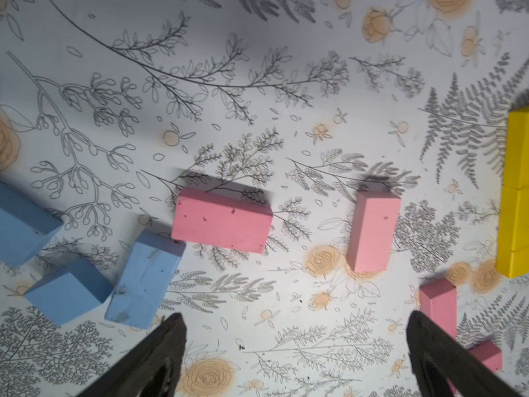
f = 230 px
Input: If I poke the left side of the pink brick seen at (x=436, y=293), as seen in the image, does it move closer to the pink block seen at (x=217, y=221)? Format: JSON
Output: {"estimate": "no"}
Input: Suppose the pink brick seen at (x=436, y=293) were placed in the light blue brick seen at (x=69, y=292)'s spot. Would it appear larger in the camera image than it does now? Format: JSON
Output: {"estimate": "yes"}
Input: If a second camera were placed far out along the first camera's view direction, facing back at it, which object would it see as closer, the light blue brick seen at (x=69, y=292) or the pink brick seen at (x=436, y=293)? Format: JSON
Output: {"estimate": "the pink brick"}
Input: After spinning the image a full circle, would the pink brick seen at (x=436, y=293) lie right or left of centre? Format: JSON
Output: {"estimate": "right"}
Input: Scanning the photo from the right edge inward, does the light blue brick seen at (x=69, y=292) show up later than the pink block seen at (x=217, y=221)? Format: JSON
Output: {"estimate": "yes"}
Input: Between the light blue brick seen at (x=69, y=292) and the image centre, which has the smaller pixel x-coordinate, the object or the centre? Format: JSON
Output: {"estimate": "the object"}
